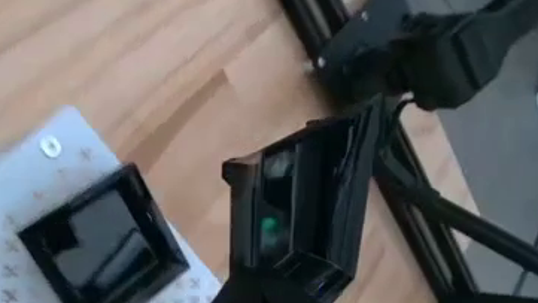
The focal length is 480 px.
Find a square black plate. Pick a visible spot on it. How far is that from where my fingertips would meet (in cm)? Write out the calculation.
Where the fingertips would meet: pixel (260, 295), depth ≈ 11.0 cm
Square black plate: pixel (100, 244), depth ≈ 22.8 cm
Ahead = object depth - fingertip depth = 22.8 - 11.0 = 11.8 cm
Right of the fingertips ≈ -6.4 cm
Down from the fingertips ≈ -0.3 cm
Distance = sqrt(ahead^2 + right^2 + down^2) = sqrt(11.8^2 + (-6.4)^2 + (-0.3)^2) = 13.4 cm
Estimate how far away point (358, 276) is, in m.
0.592
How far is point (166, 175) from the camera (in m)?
0.429
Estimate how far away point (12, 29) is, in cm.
35.2
